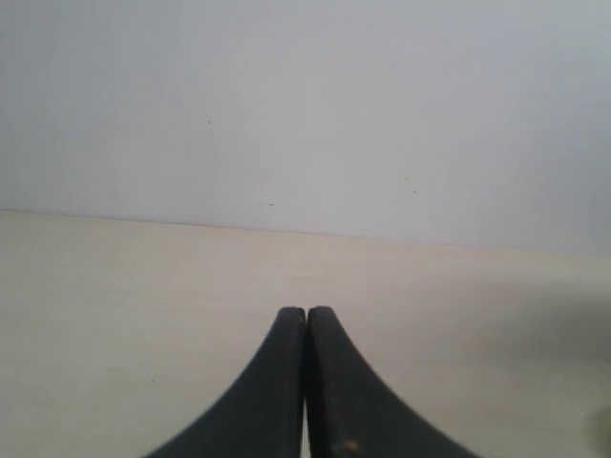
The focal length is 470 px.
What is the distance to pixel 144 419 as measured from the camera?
0.379 metres

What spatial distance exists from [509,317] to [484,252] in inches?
6.59

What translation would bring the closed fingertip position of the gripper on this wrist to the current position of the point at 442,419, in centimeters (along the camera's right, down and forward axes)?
(11.3, 13.9, 27.3)

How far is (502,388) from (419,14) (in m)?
0.428

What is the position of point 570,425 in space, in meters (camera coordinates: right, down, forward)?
(0.221, 0.178, 0.394)

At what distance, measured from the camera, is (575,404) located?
417mm

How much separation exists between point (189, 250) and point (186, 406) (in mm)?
285

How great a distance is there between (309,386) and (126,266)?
1.805ft

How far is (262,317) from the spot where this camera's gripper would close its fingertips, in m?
0.403

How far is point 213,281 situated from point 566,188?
49.6 centimetres

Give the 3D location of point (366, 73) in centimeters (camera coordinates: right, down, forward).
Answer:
(8.1, -17.9, 61.5)

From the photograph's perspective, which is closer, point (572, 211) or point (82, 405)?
point (82, 405)

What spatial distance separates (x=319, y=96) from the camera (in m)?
0.633

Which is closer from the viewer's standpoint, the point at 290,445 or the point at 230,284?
the point at 290,445

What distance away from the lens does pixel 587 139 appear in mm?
625

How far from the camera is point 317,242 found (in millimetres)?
687

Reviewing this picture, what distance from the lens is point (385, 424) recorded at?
0.225ft

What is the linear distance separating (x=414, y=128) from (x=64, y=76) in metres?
0.485

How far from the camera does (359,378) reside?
83 millimetres

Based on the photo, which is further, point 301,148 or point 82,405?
point 301,148

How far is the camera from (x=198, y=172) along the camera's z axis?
696 millimetres

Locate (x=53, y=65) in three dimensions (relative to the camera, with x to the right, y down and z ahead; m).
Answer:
(-0.340, -0.199, 0.648)

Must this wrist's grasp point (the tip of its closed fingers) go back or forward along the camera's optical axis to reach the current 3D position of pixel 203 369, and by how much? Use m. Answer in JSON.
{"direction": "forward", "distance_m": 0.313}

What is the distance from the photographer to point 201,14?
60.2 centimetres

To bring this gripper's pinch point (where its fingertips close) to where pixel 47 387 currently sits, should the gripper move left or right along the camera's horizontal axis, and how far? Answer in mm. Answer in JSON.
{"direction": "left", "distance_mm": 220}

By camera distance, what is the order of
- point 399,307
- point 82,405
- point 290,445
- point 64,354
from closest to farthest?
point 290,445
point 82,405
point 64,354
point 399,307

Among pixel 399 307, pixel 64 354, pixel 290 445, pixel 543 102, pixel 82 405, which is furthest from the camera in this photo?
pixel 543 102
